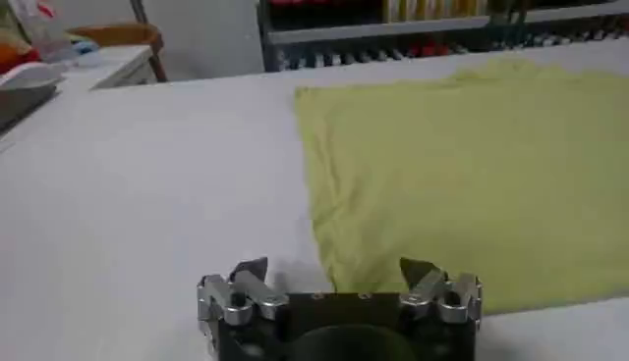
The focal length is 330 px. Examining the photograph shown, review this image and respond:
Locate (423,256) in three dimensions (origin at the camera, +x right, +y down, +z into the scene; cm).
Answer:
(7.9, 5.3, 23.9)

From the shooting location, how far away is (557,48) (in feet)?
2.145

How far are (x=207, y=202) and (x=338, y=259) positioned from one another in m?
0.143

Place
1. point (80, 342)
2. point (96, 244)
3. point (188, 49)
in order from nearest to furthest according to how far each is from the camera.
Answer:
point (80, 342) < point (96, 244) < point (188, 49)

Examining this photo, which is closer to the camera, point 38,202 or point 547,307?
point 547,307

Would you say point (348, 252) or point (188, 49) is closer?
point (348, 252)

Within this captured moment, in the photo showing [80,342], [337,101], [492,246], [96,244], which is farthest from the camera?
[337,101]

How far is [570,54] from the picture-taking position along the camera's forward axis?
2.035 feet

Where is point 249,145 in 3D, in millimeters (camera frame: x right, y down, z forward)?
(-81, -48, 398)

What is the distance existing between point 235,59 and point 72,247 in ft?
5.766

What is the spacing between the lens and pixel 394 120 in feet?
1.402

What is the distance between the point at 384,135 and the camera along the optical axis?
0.394 meters

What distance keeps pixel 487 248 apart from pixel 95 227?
1.084 ft

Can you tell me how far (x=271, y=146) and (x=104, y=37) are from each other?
1550 millimetres

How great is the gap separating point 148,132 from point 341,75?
34.1cm

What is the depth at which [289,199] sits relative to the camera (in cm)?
30.6

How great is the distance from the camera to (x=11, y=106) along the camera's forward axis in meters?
0.534

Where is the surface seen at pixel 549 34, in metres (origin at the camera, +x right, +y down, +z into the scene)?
(1.093, -0.699, 1.499)

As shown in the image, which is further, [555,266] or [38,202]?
[38,202]

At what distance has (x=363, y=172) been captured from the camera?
13.06 inches

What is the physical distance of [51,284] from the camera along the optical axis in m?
0.240

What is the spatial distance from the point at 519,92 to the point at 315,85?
0.314 meters

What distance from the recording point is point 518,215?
0.878 ft
